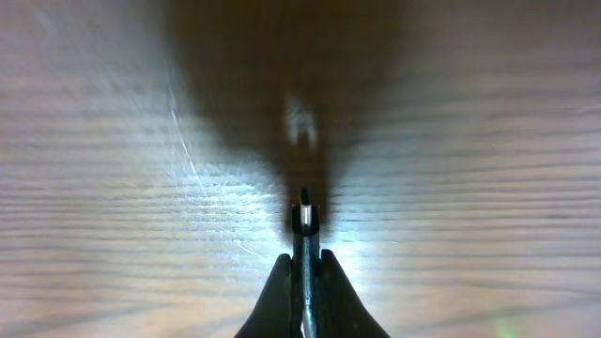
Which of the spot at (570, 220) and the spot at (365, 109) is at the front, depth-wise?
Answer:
the spot at (365, 109)
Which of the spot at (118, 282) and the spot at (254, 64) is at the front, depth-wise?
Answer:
the spot at (254, 64)
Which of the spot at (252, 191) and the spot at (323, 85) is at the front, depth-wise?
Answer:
the spot at (323, 85)
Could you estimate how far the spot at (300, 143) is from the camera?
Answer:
7.4 centimetres
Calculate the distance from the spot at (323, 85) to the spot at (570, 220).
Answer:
8.8 centimetres
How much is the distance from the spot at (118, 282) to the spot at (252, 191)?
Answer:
7.6 centimetres
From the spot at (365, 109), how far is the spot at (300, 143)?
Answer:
1.7 centimetres
